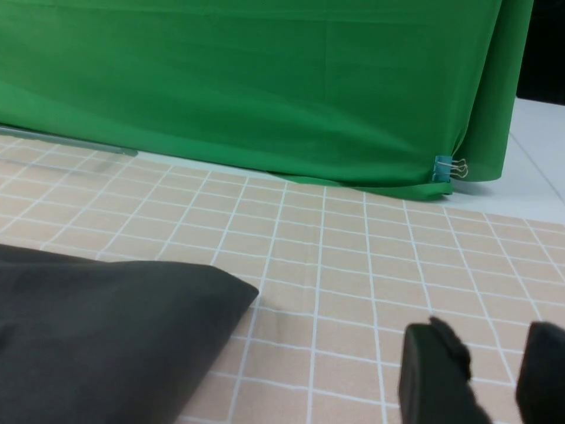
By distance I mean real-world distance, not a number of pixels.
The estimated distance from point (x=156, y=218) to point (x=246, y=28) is 23.7 cm.
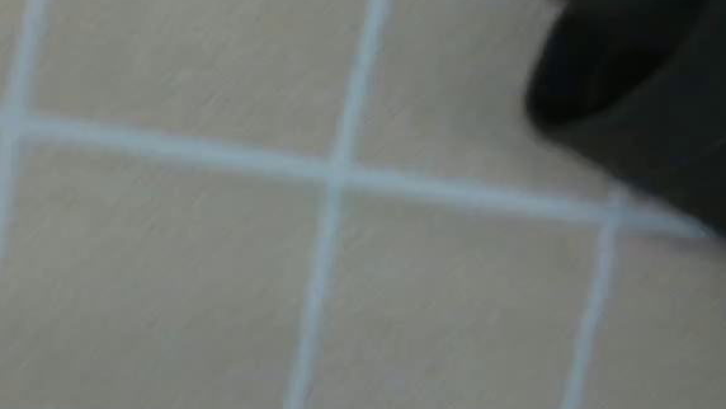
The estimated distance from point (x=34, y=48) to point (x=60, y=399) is 4.9 cm.
